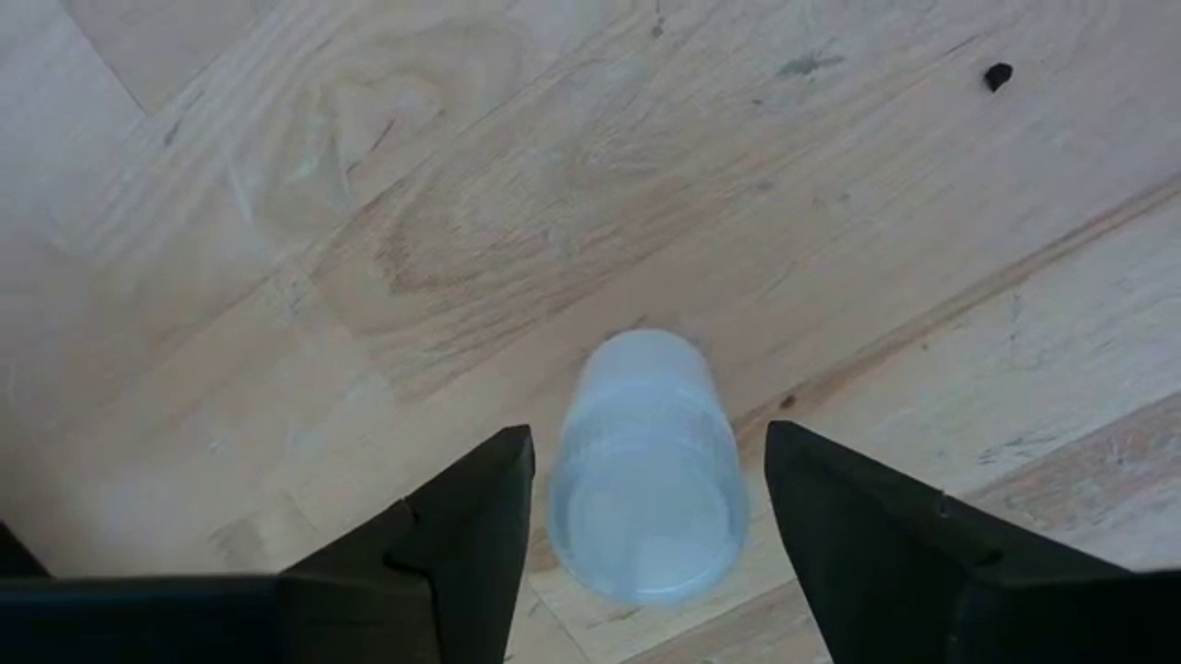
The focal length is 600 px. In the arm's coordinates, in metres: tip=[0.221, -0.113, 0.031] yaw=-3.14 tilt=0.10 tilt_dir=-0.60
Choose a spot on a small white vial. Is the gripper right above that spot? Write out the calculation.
Small white vial: pixel (644, 469)
Spot straight below the gripper: (650, 441)
Error right in the image ≈ -0.001 m
Error up in the image ≈ 0.001 m
Image right, in the arm's axes = (cos(yaw), sin(yaw)) = (cos(-3.14), sin(-3.14)) = (-1.000, -0.002)
Image up, in the arm's axes = (-sin(yaw), cos(yaw)) = (0.002, -1.000)
Move = error right × image right + error up × image up = -0.001 × (-1.000, -0.002) + 0.001 × (0.002, -1.000) = (0.001, -0.001) m
Goal = tip + move = (0.221, -0.113) + (0.001, -0.001) = (0.222, -0.114) m
Length of the move = √(0.001² + (-0.001)²) = 0.001 m
Lined up (within 0.02 m)? 0.001 < 0.02, so yes
